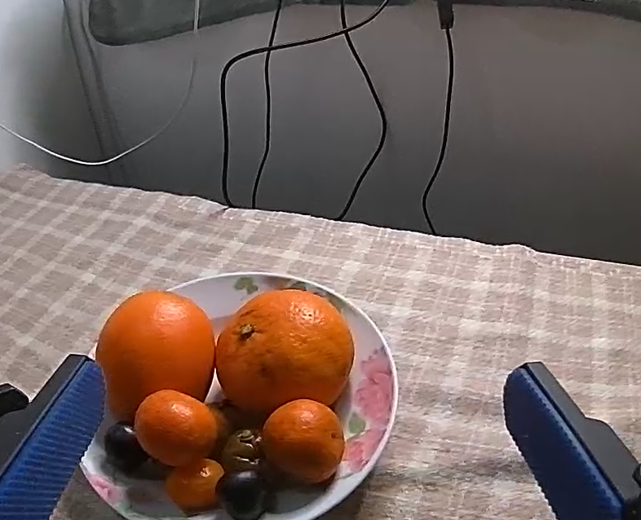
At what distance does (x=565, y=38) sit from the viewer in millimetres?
370

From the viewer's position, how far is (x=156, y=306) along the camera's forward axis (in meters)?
0.24

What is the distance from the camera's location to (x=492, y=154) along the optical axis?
467 mm

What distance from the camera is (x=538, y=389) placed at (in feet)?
0.32

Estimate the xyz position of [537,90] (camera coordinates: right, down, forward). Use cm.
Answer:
(20.1, -15.1, 41.0)

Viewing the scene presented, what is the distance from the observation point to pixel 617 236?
0.46 metres

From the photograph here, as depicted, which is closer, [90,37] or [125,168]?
[90,37]

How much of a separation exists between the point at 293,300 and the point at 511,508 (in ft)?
0.52

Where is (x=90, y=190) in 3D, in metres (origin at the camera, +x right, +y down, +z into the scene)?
(-0.240, -0.070, 0.482)

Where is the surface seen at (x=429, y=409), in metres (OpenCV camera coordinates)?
(0.062, 0.086, 0.273)

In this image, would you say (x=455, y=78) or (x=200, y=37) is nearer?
(x=455, y=78)

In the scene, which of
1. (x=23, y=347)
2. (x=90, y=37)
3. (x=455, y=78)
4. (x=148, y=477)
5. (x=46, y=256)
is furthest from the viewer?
(x=90, y=37)

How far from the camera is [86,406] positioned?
10.1 centimetres

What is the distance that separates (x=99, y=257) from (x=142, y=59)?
0.969ft

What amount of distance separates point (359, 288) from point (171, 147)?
0.38m

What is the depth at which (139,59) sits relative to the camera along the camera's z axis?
55.6 centimetres

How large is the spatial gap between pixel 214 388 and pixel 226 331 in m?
0.03

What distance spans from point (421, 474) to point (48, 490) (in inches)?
8.01

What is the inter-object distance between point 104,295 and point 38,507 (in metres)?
0.31

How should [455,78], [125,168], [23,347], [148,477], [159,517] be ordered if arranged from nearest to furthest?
[159,517] < [148,477] < [23,347] < [455,78] < [125,168]

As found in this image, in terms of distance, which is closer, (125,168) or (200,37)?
(200,37)

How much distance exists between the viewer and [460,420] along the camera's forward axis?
26.6 centimetres

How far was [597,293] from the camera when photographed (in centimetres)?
32.7
